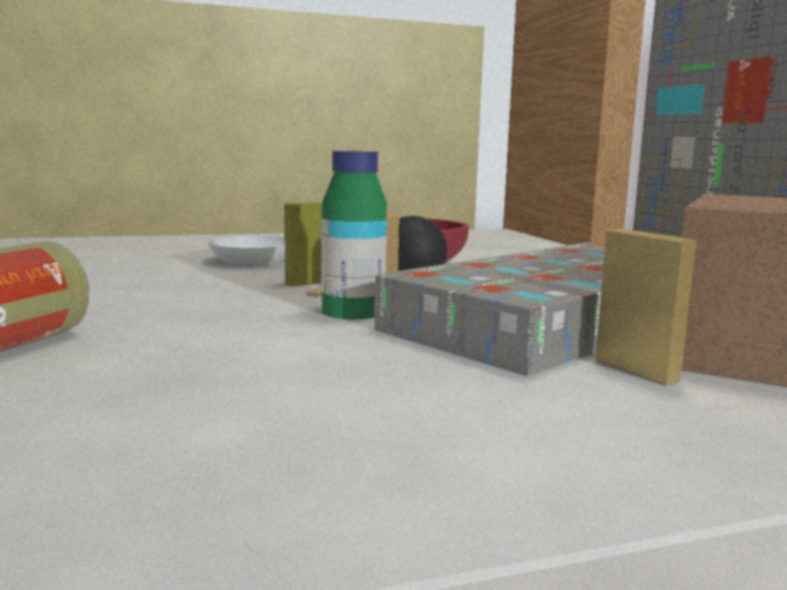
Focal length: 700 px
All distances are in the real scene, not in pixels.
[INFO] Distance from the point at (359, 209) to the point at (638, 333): 184 millimetres
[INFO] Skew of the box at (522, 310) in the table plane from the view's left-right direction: 44°
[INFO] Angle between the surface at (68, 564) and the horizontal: 0°
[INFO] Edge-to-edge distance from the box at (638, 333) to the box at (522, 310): 8 millimetres
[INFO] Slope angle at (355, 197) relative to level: 68°
